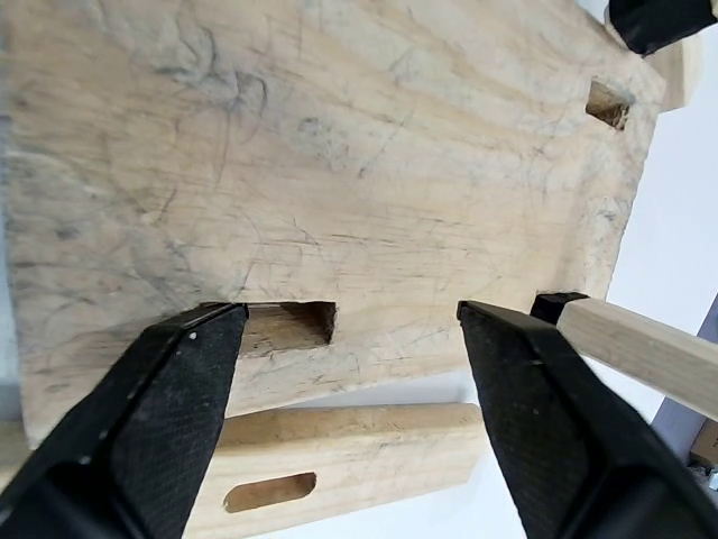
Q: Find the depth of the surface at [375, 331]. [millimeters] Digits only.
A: 116
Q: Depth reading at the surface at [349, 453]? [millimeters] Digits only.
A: 137
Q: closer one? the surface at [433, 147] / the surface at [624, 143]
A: surface at [433, 147]
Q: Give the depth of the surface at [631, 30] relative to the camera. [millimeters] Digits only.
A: 130
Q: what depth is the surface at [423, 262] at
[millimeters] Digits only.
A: 118
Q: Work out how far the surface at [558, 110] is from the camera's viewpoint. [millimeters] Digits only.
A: 129
